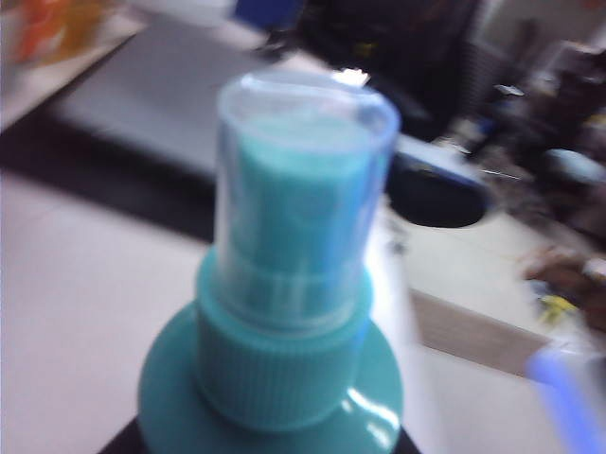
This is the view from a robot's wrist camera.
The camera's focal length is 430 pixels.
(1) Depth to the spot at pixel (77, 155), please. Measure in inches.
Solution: 11.9 inches from the camera.
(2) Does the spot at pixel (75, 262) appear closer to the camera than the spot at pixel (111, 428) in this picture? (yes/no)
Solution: no
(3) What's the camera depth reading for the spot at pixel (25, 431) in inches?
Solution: The depth is 6.8 inches.
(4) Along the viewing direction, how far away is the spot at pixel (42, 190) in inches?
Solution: Estimated at 10.5 inches.
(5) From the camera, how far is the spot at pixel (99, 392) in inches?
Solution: It's about 7.8 inches away.
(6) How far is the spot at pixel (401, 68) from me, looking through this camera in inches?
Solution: I'd say 45.1 inches.
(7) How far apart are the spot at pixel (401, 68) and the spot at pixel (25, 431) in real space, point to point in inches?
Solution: Around 45.4 inches, point to point.
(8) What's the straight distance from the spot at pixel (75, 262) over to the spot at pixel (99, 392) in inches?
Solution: roughly 3.1 inches
